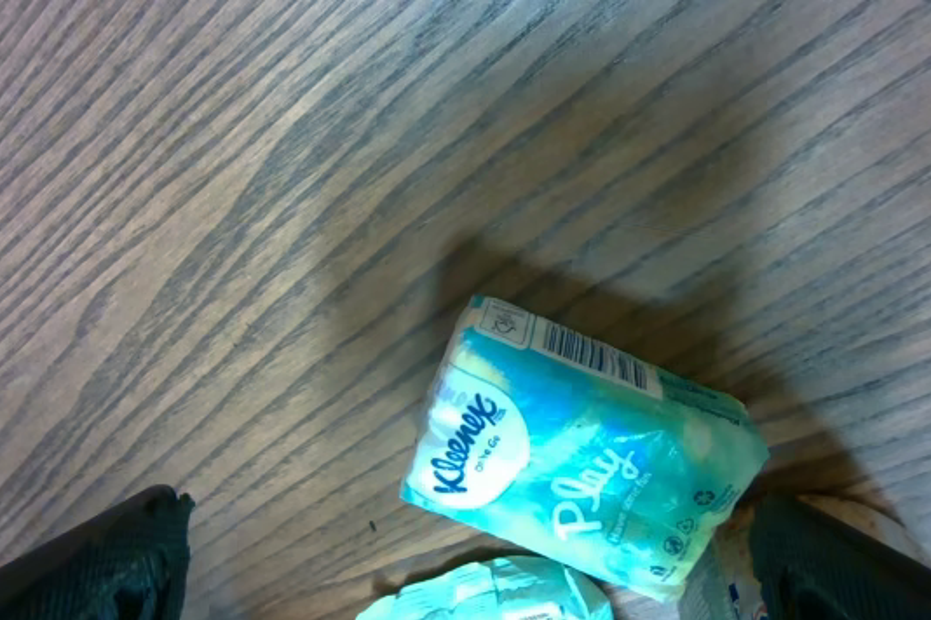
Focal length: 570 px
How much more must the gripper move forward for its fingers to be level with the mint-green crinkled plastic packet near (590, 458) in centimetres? 3.1
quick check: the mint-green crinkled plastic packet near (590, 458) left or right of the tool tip right
